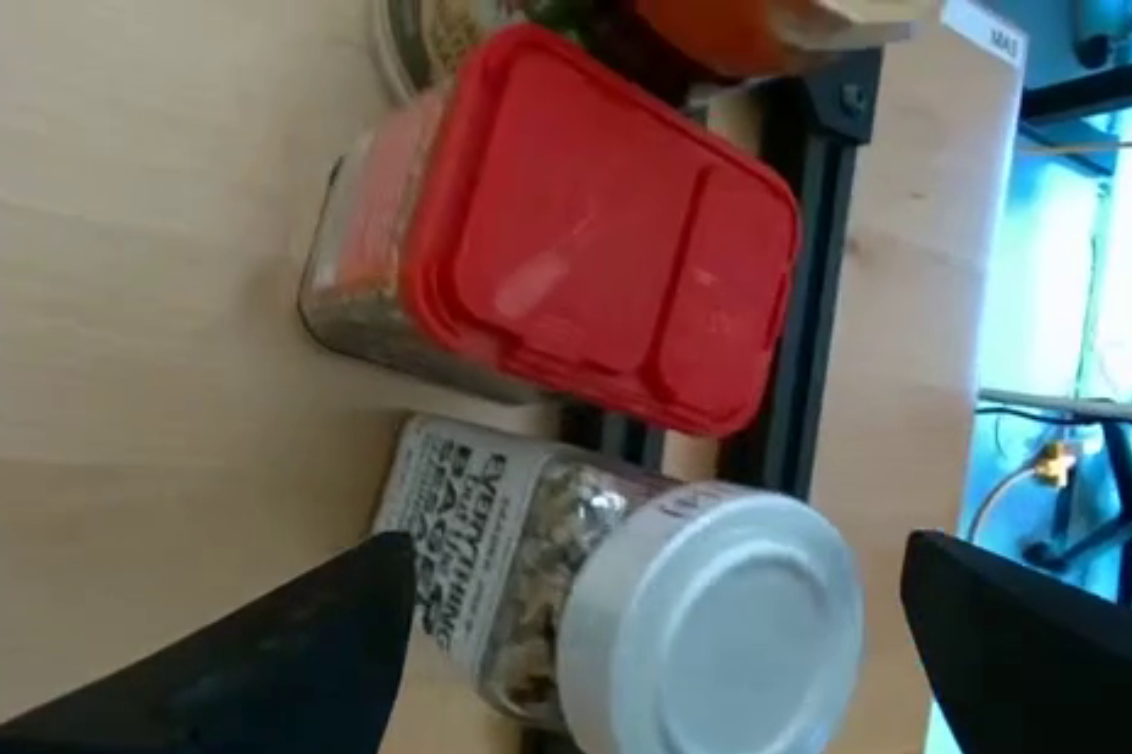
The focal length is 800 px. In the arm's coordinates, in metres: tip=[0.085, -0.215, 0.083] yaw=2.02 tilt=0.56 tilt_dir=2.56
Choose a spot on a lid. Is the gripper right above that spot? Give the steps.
Lid: pixel (716, 608)
Spot straight below the gripper: (664, 572)
Gap right in the image ≈ 0.003 m
Gap up in the image ≈ -0.004 m
Image right, in the arm's axes = (cos(yaw), sin(yaw)) = (cos(2.02), sin(2.02)) = (-0.434, 0.901)
Image up, in the arm's axes = (-sin(yaw), cos(yaw)) = (-0.901, -0.434)
Move = gap right × image right + gap up × image up = 0.003 × (-0.434, 0.901) + (-0.004) × (-0.901, -0.434) = (0.002, 0.004) m
New position = tip + move = (0.085, -0.215) + (0.002, 0.004) = (0.087, -0.211) m
Length of the move = √(0.002² + 0.004²) = 0.004 m
Lined up (within 0.02 m)? 0.004 < 0.02, so yes
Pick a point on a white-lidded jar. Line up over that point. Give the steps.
White-lidded jar: pixel (645, 601)
Spot straight below the gripper: (664, 572)
Gap right in the image ≈ -0.007 m
Gap up in the image ≈ -0.001 m
Image right, in the arm's axes = (cos(yaw), sin(yaw)) = (cos(2.02), sin(2.02)) = (-0.434, 0.901)
Image up, in the arm's axes = (-sin(yaw), cos(yaw)) = (-0.901, -0.434)
Move = gap right × image right + gap up × image up = -0.007 × (-0.434, 0.901) + (-0.001) × (-0.901, -0.434) = (0.004, -0.006) m
New position = tip + move = (0.085, -0.215) + (0.004, -0.006) = (0.089, -0.221) m
Length of the move = √(0.004² + (-0.006)²) = 0.007 m
Already lined up (within 0.02 m)? 0.007 < 0.02, so yes
